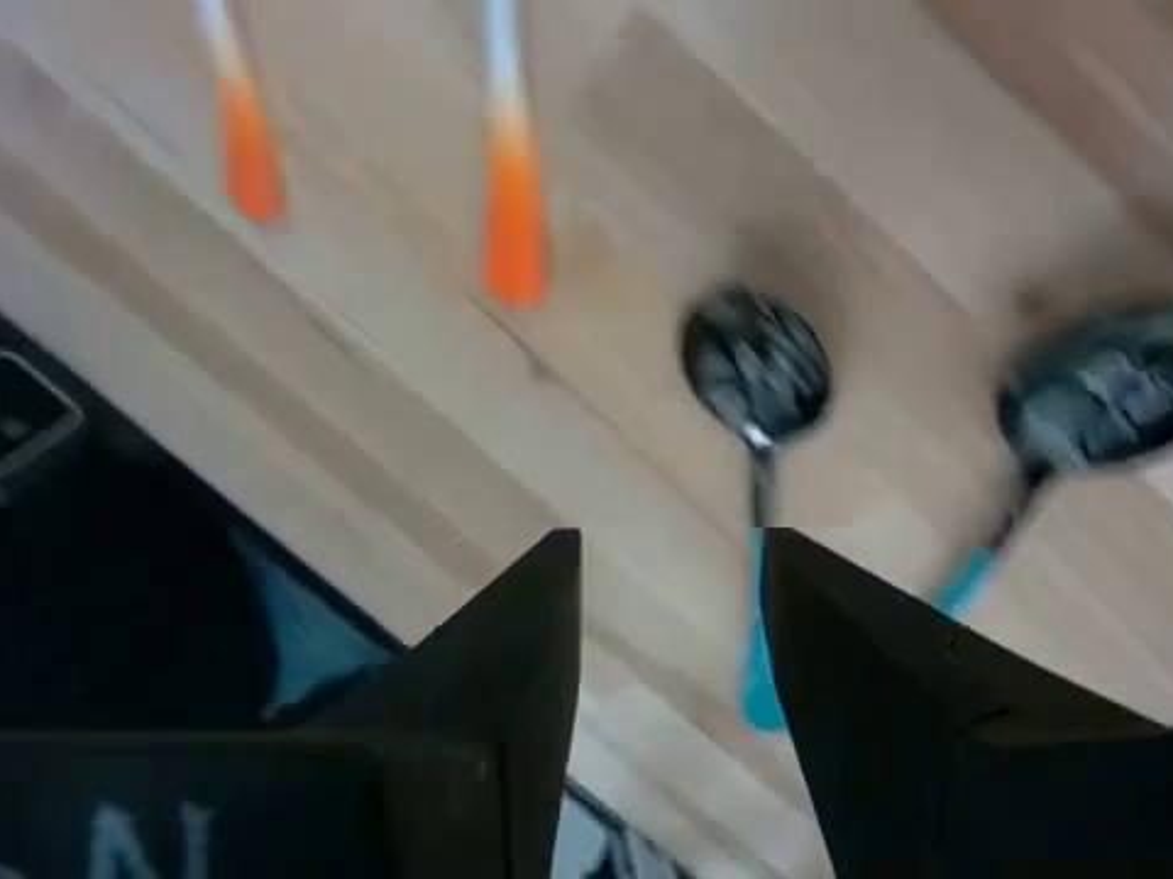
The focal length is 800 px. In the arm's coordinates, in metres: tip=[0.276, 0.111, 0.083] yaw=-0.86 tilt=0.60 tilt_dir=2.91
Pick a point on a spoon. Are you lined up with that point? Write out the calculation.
Spoon: at (756, 365)
Going straight down, the gripper lands at: (857, 300)
Error right in the picture ~ -0.015 m
Error up in the picture ~ -0.012 m
Picture right, in the arm's axes = (cos(yaw), sin(yaw)) = (cos(-0.86), sin(-0.86)) = (0.652, -0.758)
Picture up, in the arm's axes = (-sin(yaw), cos(yaw)) = (0.758, 0.652)
Move = error right * picture right + error up * picture up = -0.015 * (0.652, -0.758) + (-0.012) * (0.758, 0.652) = (-0.019, 0.004) m
New position = tip + move = (0.276, 0.111) + (-0.019, 0.004) = (0.257, 0.115) m
Distance to move = sqrt((-0.019)**2 + 0.004**2) = 0.019 m
Lined up (within 0.02 m)? 0.019 < 0.02, so yes
